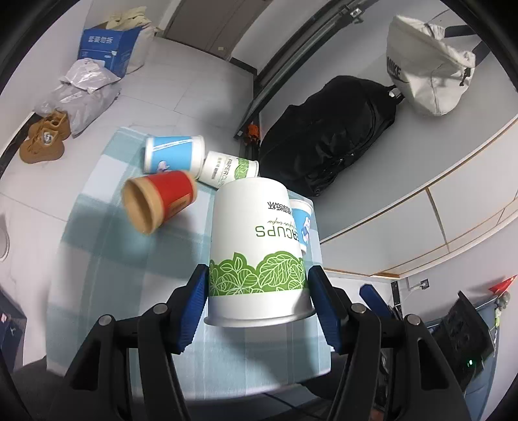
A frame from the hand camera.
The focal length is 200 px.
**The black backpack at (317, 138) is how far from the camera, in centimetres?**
45.3 cm

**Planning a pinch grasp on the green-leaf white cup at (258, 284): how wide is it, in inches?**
1.9 in

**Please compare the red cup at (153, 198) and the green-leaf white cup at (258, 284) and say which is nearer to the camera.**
The green-leaf white cup

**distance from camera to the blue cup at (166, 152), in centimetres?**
23.8 cm

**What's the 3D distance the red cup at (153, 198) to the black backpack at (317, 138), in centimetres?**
41.1 cm

